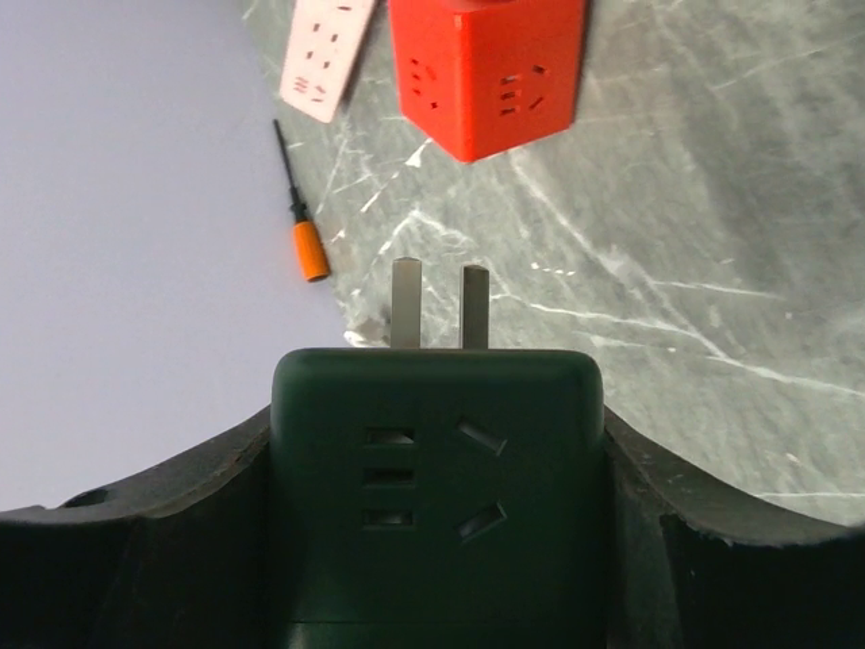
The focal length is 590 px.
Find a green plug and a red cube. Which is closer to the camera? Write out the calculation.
Green plug: pixel (435, 502), depth ~ 9.5 cm
Red cube: pixel (485, 69), depth ~ 21.8 cm
Depths: 9.5 < 21.8
Closer: green plug
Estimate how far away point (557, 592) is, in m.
0.09
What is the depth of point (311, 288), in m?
0.65
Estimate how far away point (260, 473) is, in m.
0.10
